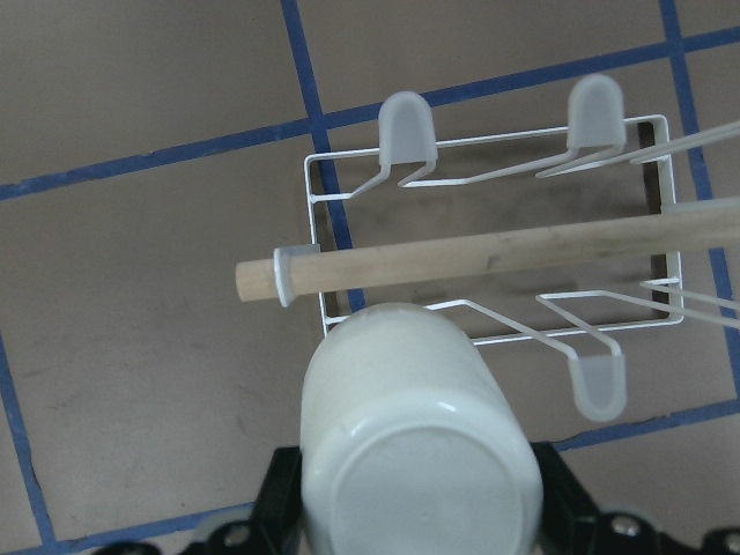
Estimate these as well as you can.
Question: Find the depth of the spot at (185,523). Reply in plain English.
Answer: 36.0 cm, roughly.

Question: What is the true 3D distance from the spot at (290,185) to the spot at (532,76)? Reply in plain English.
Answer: Looks like 17.0 cm.

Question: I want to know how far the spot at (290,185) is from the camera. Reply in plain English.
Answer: I'd estimate 34.8 cm.

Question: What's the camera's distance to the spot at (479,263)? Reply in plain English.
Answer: Depth: 17.7 cm.

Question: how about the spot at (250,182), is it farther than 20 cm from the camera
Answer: Yes.

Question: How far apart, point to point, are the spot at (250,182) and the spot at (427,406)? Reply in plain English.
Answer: About 25.4 cm apart.

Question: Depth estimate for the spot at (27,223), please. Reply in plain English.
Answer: The spot at (27,223) sits about 34.8 cm away.

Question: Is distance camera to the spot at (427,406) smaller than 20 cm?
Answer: Yes.

